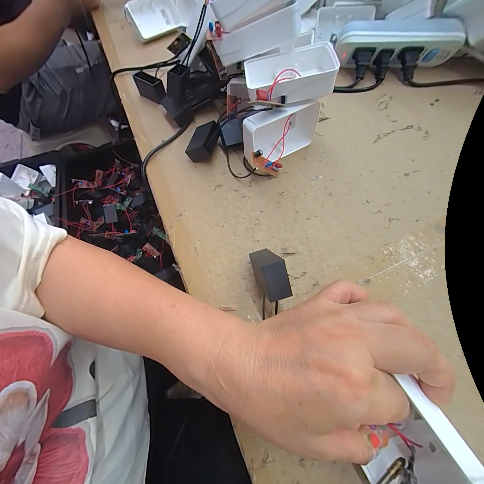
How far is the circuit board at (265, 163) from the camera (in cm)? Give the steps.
Edge pixels: (252, 153), (280, 168)
Physical size ≈ 3.6 cm
Size in the image = √((280 - 252)² + (168 - 153)²) = 32 px
Focal length ≈ 230 px
Distance from the camera = focal length · physical size / size in the image = 230 · 3.6 / 32 = 25.9 cm
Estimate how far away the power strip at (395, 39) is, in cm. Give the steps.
Edge pixels: (334, 46), (465, 41)
Physical size ≈ 19.7 cm
Size in the image = √((465 - 334)² + (46 - 41)²) = 131 px
Distance from the camera = focal length · physical size / size in the image = 230 · 19.7 / 131 = 34.6 cm
